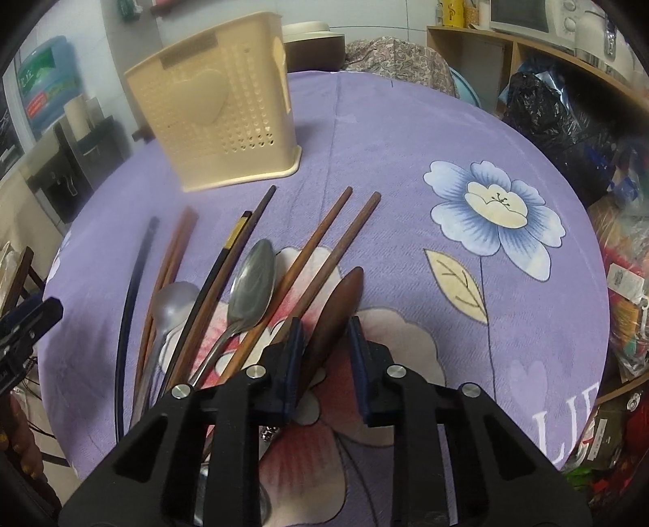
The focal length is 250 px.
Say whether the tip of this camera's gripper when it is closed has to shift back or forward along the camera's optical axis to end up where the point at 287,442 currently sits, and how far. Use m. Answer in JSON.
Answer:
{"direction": "back", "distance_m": 0.034}

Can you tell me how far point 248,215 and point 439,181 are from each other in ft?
0.540

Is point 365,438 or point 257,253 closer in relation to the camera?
point 365,438

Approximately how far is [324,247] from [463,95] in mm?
1004

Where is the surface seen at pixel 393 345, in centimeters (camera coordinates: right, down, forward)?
(3.5, 4.3, 12.0)

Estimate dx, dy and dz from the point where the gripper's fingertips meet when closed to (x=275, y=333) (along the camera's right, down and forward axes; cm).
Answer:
(-2.9, 0.3, 0.4)

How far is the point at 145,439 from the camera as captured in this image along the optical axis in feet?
0.142

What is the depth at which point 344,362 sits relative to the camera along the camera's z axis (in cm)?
11.8

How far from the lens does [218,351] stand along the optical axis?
12.6 centimetres

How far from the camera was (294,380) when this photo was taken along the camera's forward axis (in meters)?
0.084

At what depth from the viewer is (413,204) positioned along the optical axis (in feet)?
0.595

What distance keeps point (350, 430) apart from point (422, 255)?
0.112 m

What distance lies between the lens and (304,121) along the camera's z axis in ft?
0.995

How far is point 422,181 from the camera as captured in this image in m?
0.197

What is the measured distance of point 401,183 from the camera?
0.649 ft

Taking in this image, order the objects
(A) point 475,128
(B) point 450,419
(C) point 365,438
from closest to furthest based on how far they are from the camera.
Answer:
(B) point 450,419, (C) point 365,438, (A) point 475,128

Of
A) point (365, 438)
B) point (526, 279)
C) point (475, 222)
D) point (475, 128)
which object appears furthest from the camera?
point (475, 128)

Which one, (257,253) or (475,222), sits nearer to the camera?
(257,253)

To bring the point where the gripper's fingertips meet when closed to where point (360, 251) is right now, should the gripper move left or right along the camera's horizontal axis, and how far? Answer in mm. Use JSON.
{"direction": "right", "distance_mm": 22}

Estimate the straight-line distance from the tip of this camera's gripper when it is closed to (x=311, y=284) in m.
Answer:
0.030

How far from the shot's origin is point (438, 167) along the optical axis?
20.9cm

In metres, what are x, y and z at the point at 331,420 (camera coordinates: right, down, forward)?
(0.003, 0.075, 0.101)

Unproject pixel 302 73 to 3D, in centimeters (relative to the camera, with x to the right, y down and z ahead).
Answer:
(-5.3, -45.1, 47.1)

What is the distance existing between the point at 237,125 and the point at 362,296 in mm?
172

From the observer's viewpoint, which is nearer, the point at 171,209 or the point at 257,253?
the point at 257,253

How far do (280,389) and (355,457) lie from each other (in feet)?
0.188

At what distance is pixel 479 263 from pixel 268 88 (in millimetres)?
198
